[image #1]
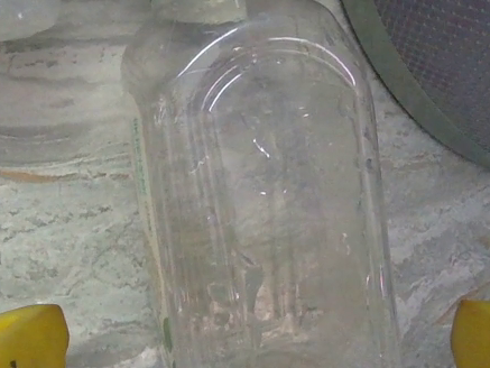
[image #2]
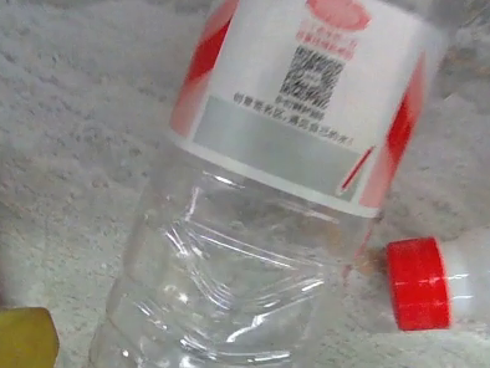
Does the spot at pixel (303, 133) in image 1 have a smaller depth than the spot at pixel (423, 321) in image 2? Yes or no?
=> yes
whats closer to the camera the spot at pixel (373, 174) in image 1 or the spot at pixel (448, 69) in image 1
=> the spot at pixel (373, 174) in image 1
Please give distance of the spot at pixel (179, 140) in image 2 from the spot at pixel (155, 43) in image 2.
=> 7cm
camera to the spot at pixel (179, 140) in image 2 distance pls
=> 12cm
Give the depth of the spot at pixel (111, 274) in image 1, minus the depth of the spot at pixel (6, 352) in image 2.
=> 5cm
